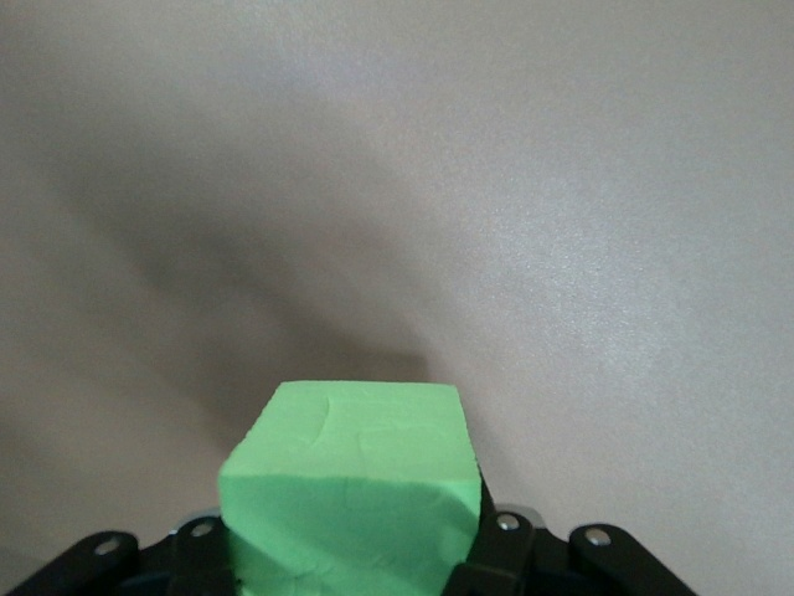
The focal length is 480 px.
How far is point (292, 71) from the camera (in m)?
0.181
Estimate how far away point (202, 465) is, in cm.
20.6
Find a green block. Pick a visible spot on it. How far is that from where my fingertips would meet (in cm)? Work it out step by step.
Where the fingertips would meet: at (368, 474), depth ~ 16.4 cm
Green block: at (351, 496), depth ~ 10.4 cm
Forward = object depth - fingertip depth = 10.4 - 16.4 = -6.0 cm
Right of the fingertips ~ 0.0 cm
Down from the fingertips ~ -1.7 cm
Total distance = sqrt(forward**2 + right**2 + down**2) = sqrt((-6.0)**2 + 0.0**2 + (-1.7)**2) = 6.2 cm
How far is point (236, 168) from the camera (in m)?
0.187
